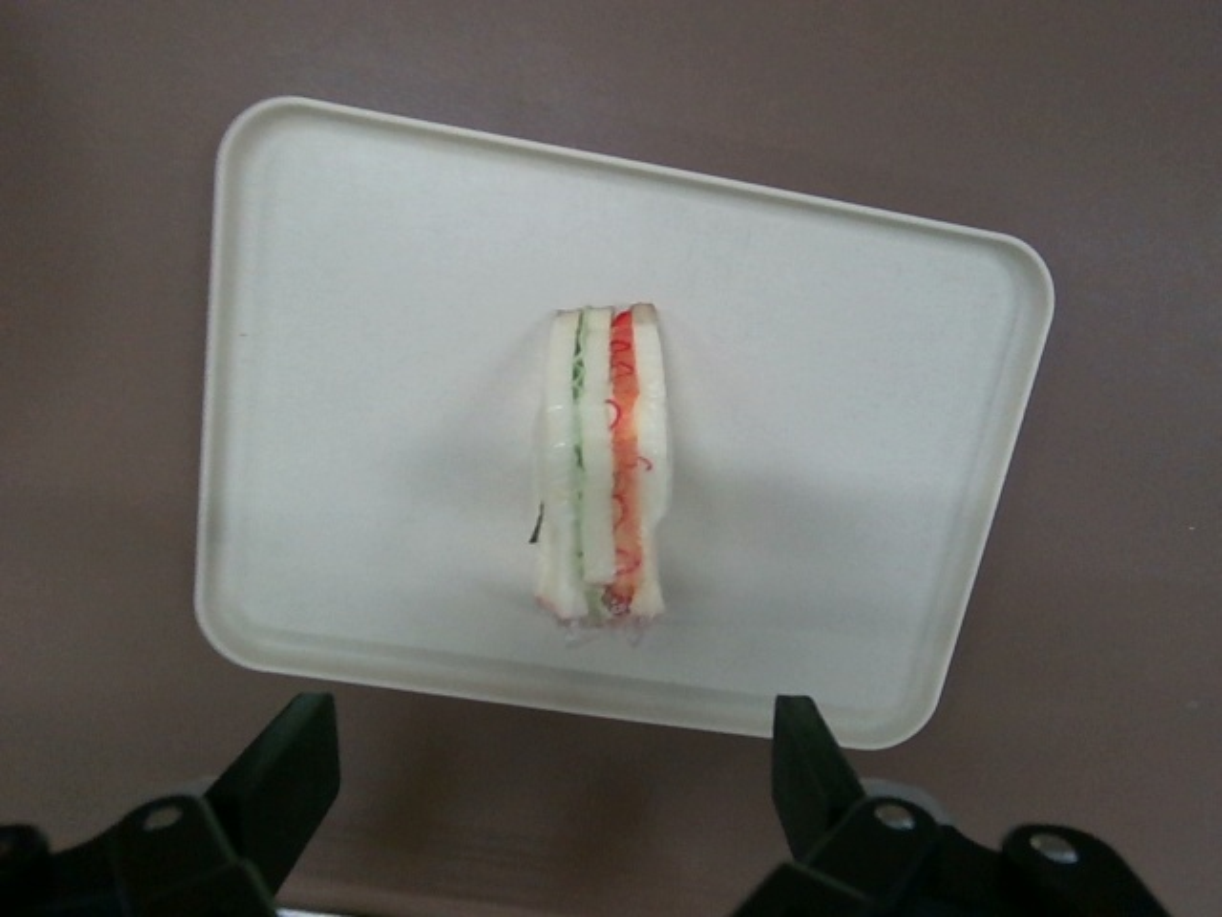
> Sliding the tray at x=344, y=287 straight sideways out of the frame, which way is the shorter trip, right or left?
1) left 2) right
1) left
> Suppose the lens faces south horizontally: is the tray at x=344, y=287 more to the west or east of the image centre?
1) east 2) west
1) east
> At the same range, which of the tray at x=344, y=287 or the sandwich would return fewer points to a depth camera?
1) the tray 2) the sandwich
2) the sandwich
